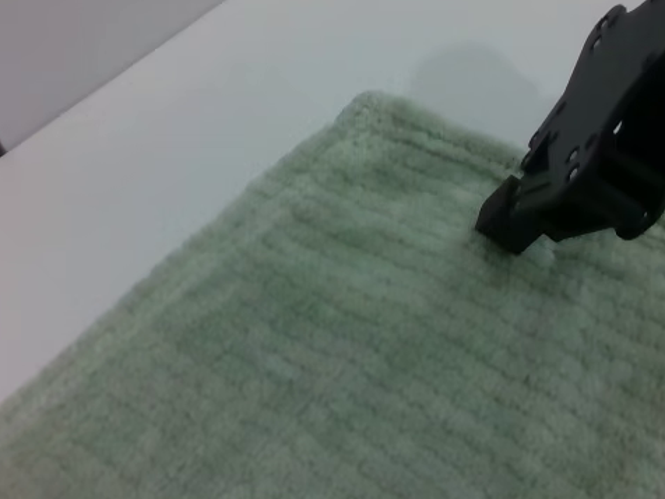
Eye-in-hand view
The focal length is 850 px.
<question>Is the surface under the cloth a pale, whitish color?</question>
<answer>Yes, the cloth lies on a pale, whitish surface.</answer>
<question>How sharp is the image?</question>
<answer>Soft and slightly blurry</answer>
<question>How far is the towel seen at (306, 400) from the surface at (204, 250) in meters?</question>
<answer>About 0.080 metres</answer>
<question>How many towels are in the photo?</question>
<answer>One towel</answer>
